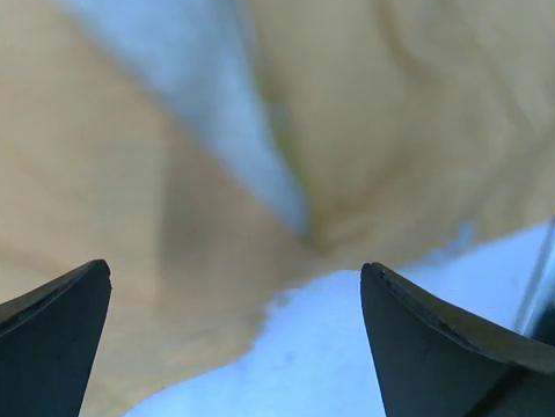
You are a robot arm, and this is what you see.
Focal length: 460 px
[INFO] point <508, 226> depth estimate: 28.5 centimeters
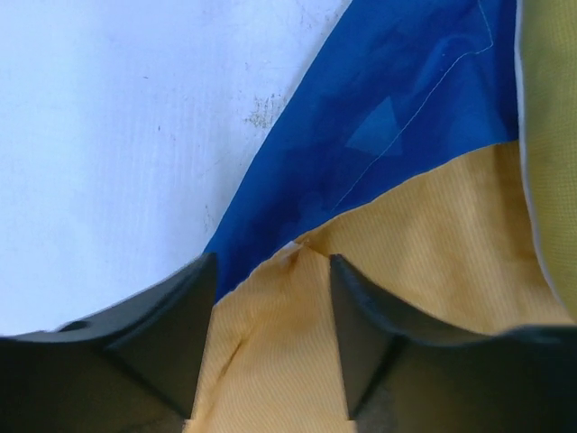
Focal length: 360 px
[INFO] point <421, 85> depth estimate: 16.7 centimeters
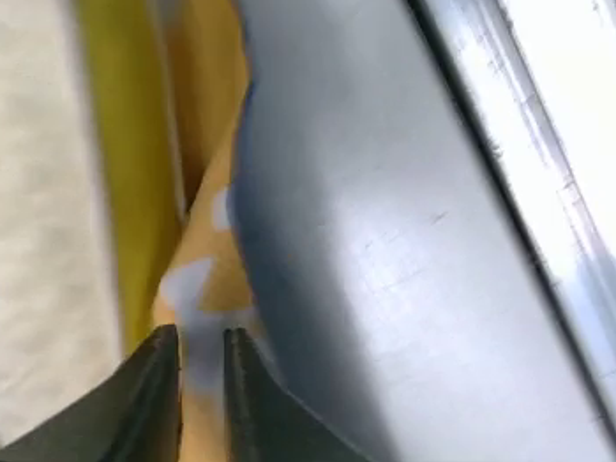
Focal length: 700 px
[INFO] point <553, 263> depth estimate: 23.1 centimeters
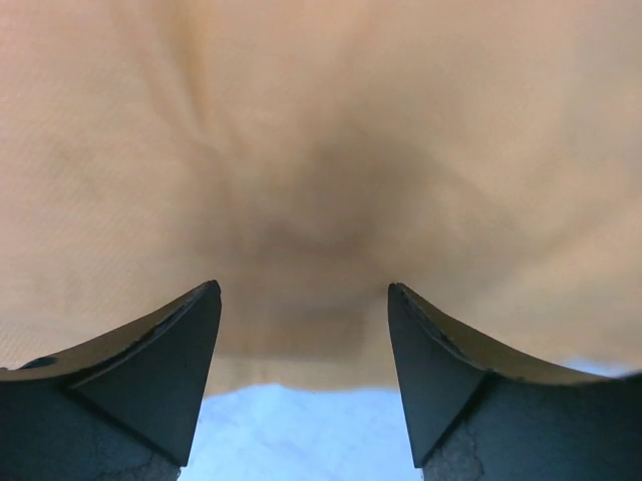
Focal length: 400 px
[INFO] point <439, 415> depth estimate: 8.9 centimeters
